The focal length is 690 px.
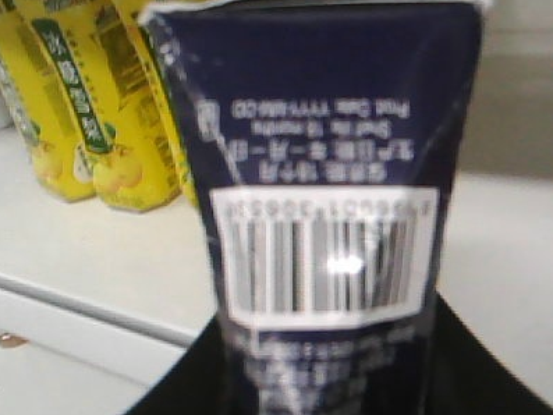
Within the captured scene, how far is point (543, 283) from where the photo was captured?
31.3 centimetres

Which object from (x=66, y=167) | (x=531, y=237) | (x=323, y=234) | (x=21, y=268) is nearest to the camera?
(x=323, y=234)

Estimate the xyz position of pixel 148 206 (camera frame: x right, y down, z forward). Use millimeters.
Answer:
(-86, -1, 473)

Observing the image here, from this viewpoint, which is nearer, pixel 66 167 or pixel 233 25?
pixel 233 25

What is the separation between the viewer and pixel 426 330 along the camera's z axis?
8.3 cm

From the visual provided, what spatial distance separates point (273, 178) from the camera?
0.240 ft

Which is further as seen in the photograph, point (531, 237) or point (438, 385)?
point (531, 237)

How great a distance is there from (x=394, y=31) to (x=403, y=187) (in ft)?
0.055

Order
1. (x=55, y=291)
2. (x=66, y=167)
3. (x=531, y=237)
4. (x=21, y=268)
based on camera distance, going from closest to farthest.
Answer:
(x=531, y=237), (x=55, y=291), (x=21, y=268), (x=66, y=167)

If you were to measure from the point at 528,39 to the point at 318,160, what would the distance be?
0.505m

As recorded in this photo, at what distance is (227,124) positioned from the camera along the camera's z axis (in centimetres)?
7.3

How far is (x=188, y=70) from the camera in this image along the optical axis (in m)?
0.074

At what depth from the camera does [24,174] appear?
598 mm

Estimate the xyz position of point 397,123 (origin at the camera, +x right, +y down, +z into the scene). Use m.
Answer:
(0.013, -0.009, 0.072)

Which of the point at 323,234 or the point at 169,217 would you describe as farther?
the point at 169,217

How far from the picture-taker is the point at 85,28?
41.0cm

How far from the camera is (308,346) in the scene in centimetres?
7.6

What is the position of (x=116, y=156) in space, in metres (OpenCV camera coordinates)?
(-0.104, -0.033, 0.456)

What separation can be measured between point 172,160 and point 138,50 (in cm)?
9.4

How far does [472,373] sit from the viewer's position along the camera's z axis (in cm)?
8.6

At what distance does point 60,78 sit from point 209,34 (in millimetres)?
398
